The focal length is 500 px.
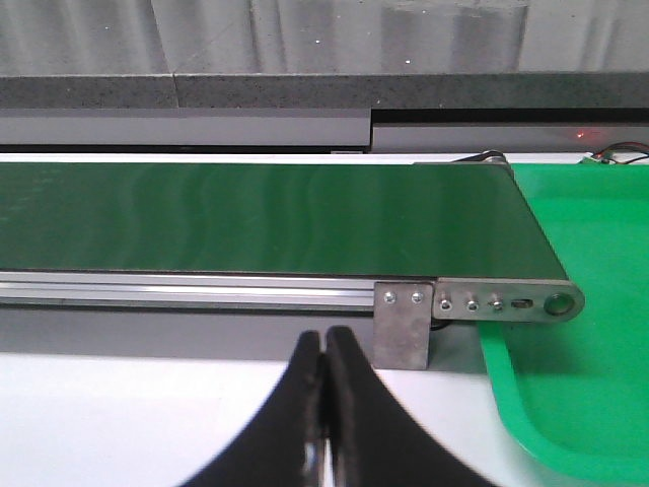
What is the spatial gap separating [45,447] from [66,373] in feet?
0.176

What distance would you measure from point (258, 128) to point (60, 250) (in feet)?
1.039

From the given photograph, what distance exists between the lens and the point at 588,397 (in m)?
0.291

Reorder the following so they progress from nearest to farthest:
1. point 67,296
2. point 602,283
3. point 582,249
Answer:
1. point 67,296
2. point 602,283
3. point 582,249

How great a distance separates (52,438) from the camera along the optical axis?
10.99 inches

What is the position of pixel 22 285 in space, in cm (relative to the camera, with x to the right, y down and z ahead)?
(-18.0, 3.2, 30.4)

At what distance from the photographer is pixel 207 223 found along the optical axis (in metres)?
0.338

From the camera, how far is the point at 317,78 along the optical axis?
0.540m

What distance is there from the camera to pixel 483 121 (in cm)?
58.1

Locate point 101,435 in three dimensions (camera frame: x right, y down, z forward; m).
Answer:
(-0.122, 0.113, 0.281)

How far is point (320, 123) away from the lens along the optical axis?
1.907ft

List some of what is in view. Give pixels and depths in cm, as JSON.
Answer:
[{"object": "green tray", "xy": [578, 345], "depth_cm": 32.4}]

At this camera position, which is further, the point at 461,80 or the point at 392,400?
the point at 461,80

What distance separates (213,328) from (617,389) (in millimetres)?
257

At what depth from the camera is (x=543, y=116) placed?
576mm

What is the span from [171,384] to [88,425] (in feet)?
0.162

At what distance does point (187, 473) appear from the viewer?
261 millimetres
